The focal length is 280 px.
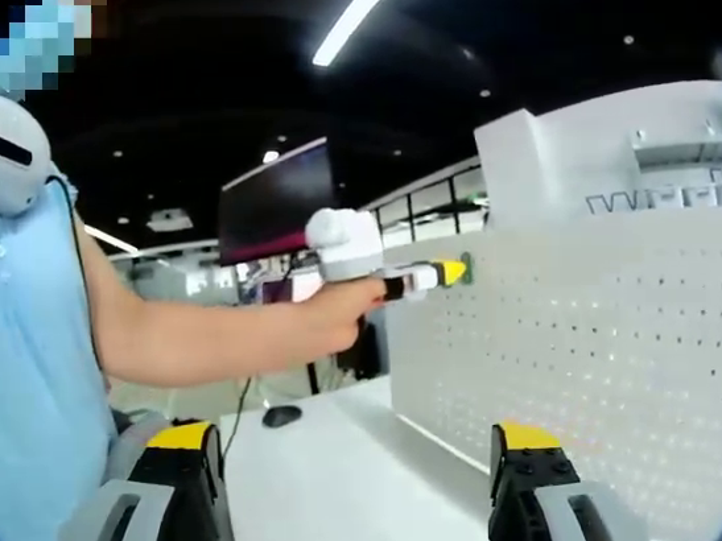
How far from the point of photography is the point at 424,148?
3231 mm

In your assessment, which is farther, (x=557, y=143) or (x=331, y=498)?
(x=557, y=143)

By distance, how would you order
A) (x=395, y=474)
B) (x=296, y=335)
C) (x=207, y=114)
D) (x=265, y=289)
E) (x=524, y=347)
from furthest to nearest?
(x=207, y=114), (x=265, y=289), (x=395, y=474), (x=524, y=347), (x=296, y=335)

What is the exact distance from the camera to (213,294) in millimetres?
4571

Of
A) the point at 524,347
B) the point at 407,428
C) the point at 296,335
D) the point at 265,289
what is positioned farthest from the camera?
the point at 265,289

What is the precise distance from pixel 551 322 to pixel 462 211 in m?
4.08

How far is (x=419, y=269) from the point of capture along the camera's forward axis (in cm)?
30.2

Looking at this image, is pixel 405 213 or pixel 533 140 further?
pixel 405 213

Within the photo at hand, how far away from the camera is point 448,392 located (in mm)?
413

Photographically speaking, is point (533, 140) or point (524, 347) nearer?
point (524, 347)

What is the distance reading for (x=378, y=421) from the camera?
0.55 metres

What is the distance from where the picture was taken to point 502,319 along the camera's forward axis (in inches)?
12.53

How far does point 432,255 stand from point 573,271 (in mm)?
231

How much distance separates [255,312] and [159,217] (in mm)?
4760

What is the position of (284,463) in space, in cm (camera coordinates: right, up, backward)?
(-13.9, -34.7, -40.3)

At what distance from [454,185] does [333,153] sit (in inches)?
145.74

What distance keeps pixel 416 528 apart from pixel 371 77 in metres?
2.56

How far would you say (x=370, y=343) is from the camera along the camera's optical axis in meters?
2.72

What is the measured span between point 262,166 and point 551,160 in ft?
8.54

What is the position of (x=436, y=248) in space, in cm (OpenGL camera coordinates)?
(11.6, 3.5, -42.1)

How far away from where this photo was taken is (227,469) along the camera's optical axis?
0.37m

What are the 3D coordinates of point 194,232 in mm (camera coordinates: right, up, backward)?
(-3151, 783, -4629)

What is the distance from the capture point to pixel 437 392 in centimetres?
43.9
